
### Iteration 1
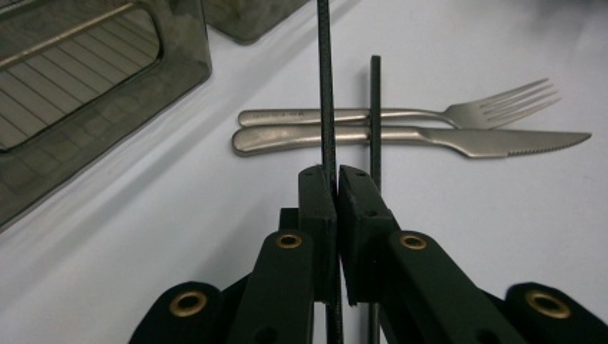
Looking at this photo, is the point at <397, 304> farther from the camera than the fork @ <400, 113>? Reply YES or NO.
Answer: NO.
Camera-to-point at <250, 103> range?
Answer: About 19.4 cm.
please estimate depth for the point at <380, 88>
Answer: About 21.3 cm.

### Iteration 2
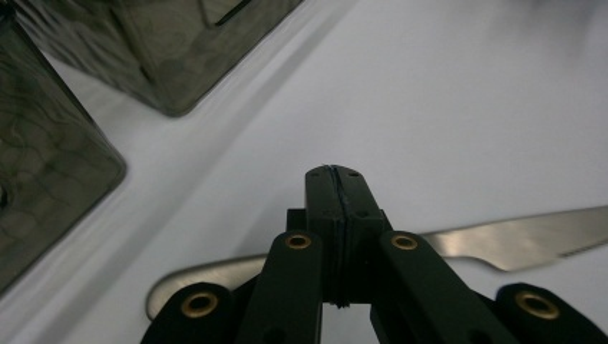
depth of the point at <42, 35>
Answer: About 16.2 cm.
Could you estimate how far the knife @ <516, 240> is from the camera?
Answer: About 13.2 cm.
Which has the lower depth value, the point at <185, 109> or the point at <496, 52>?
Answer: The point at <185, 109>.
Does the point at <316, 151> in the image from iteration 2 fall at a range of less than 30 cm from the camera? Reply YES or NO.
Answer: YES.
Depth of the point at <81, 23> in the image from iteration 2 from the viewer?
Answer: About 13.2 cm.
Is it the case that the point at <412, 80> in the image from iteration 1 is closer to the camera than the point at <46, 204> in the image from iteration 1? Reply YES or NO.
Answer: NO.
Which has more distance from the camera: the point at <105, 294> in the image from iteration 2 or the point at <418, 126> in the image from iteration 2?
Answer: The point at <418, 126> in the image from iteration 2.
